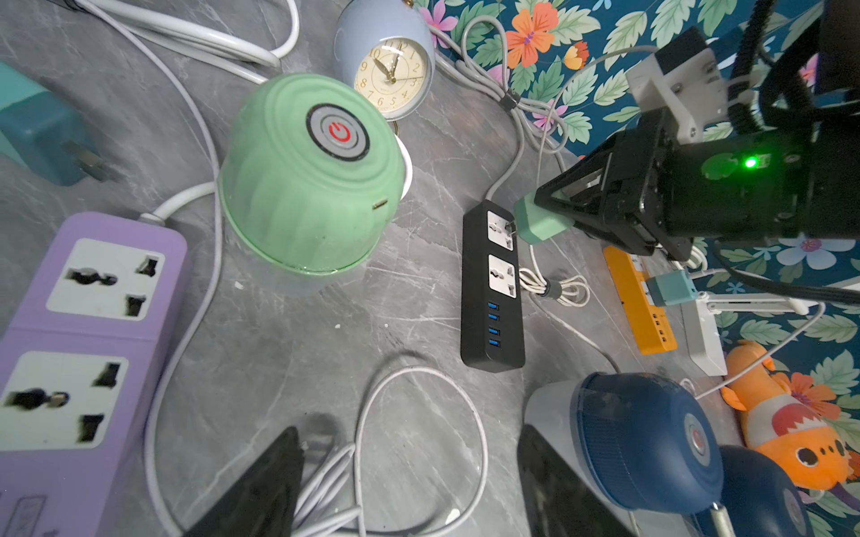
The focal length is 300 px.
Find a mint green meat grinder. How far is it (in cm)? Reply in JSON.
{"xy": [307, 186], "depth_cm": 12.1}
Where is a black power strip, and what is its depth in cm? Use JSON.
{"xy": [493, 298], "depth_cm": 27.2}
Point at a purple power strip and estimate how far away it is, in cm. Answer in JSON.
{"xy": [83, 347], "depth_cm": 12.9}
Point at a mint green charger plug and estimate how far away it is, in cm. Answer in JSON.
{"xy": [540, 224], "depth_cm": 26.7}
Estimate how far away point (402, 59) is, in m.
0.25
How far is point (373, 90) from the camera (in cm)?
26.7
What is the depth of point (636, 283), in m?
0.44
